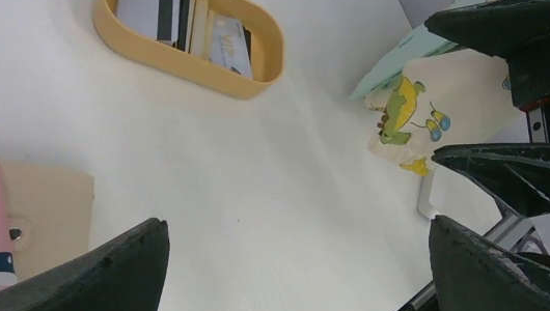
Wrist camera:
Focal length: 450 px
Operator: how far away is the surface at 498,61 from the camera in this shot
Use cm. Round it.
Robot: 32 centimetres
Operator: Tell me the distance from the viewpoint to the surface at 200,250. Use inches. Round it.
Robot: 16 inches
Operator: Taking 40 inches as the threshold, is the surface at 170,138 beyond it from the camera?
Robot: no
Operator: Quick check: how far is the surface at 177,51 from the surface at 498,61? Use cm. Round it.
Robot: 27 centimetres
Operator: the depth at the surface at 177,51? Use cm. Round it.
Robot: 41 centimetres
